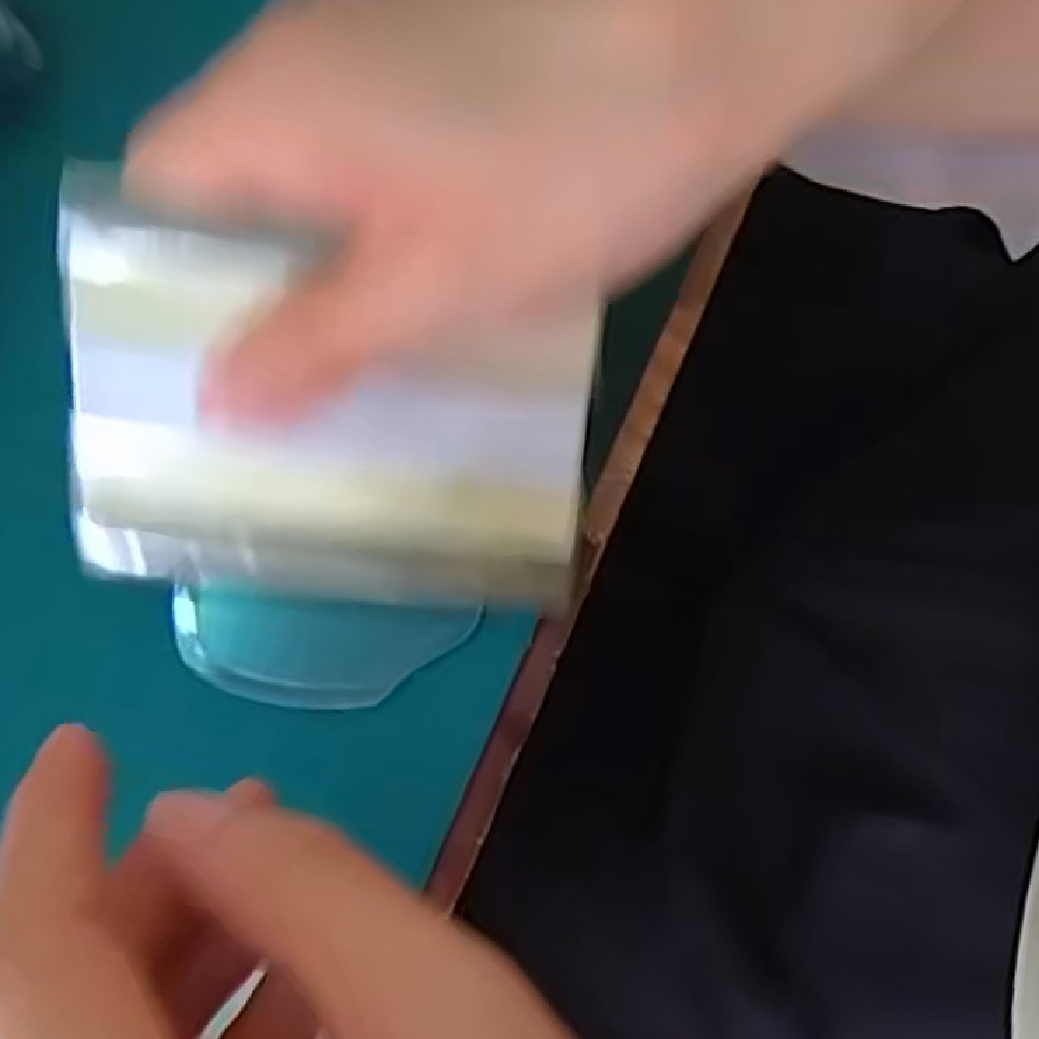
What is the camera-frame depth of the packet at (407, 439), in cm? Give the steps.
Opposite edges: (68, 357), (597, 357)
Physical size across the line of sight: about 10.3 cm
Size in pixels = 597 - 68 = 529 px
Focal length: about 1050 px
Distance = focal length * physical size / size in pixels = 1050 * 10.3 / 529 = 20.4 cm
